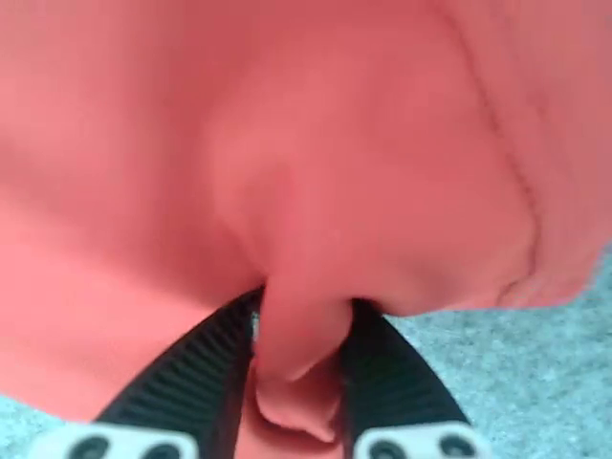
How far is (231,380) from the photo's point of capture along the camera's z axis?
0.309 feet

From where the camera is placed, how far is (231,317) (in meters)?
0.11

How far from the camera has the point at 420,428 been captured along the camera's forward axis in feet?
0.26

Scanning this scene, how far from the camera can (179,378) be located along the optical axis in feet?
0.30

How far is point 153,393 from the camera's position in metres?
0.09

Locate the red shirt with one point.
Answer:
(306, 171)

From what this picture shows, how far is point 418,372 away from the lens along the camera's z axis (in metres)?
0.10

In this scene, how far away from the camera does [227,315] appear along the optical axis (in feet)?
0.37

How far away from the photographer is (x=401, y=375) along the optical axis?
0.09 meters
